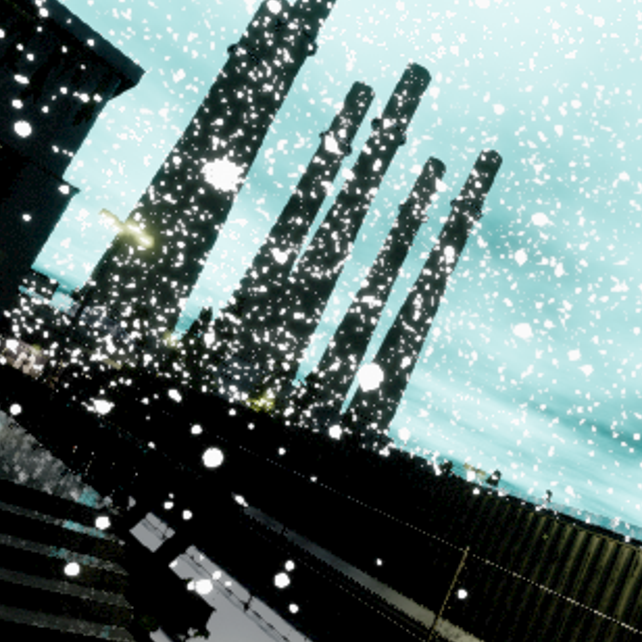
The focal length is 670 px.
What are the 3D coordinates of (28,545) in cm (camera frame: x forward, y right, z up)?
(868, -346, -280)

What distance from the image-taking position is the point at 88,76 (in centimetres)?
3176

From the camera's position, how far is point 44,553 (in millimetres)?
8582

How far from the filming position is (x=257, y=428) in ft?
65.5

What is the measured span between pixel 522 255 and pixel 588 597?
17.6 feet

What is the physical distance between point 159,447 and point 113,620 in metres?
15.7

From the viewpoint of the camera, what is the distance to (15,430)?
14915 millimetres

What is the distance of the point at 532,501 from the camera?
49.3 m

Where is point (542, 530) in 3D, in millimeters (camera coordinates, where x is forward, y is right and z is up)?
(10640, 3826, -3623)

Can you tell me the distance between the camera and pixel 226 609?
13.8 m

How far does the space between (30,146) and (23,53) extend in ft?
11.6

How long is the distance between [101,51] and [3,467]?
81.9 ft

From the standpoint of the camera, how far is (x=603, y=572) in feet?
30.9

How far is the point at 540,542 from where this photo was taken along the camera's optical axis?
34.5 ft

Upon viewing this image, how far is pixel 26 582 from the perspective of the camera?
8.06 meters

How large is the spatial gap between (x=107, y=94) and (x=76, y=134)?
2.21 m

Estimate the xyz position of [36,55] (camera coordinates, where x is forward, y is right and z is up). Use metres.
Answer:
(30.99, -10.82, 10.25)
